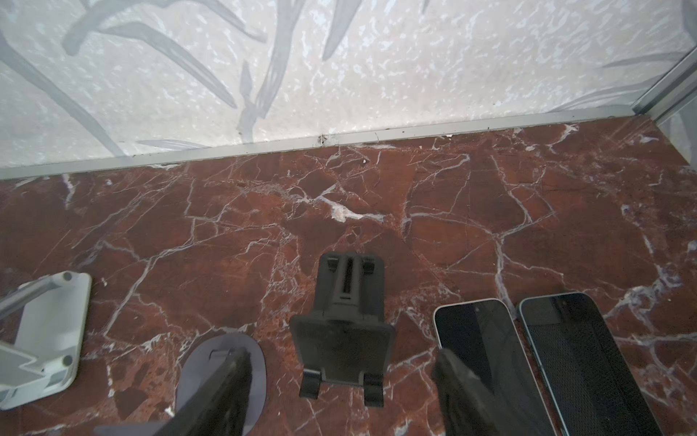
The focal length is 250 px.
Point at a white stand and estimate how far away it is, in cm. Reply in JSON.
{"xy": [54, 320], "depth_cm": 25.8}
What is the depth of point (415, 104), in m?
0.35
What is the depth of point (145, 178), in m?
0.34
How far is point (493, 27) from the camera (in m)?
0.28
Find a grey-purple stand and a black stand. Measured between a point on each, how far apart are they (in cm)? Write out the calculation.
Grey-purple stand: pixel (207, 358), depth ~ 23.9 cm
Black stand: pixel (342, 336), depth ~ 16.0 cm
Difference across the image ~ 14.1 cm
Depth difference = 23.9 - 16.0 = 7.9 cm
Distance = sqrt(difference across the image**2 + depth difference**2) = sqrt(14.1**2 + 7.9**2) = 16.2 cm
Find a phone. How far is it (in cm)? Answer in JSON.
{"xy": [599, 402], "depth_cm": 20.2}
